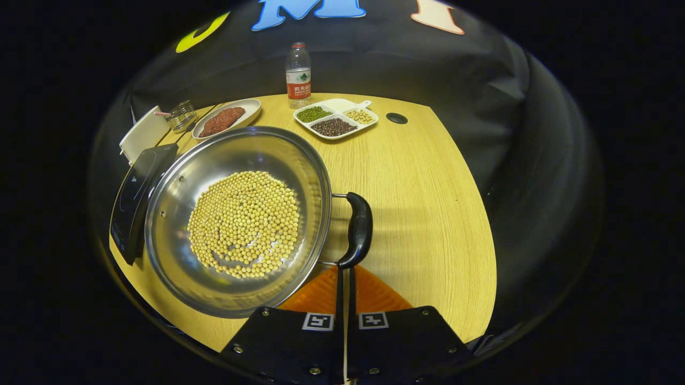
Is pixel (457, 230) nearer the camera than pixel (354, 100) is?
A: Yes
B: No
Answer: A
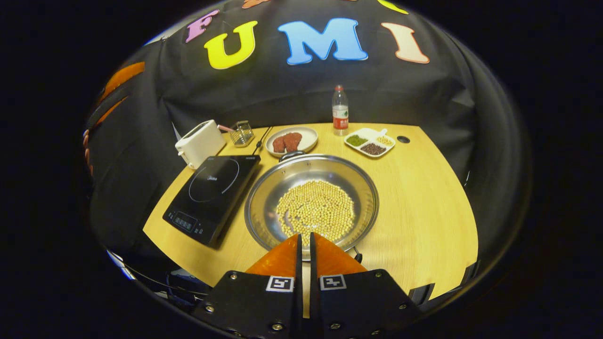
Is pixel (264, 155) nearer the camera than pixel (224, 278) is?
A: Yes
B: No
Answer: B
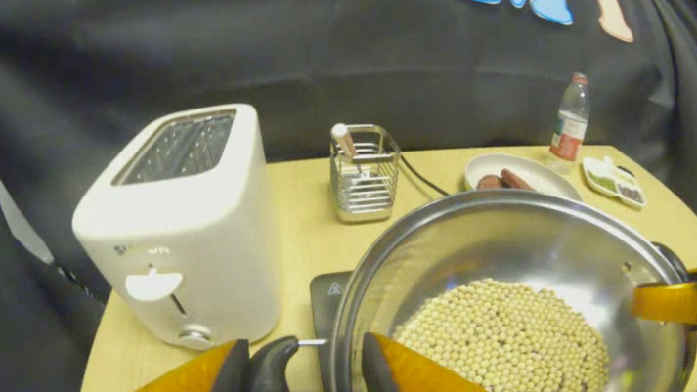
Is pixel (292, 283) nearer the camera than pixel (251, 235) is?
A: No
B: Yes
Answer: A
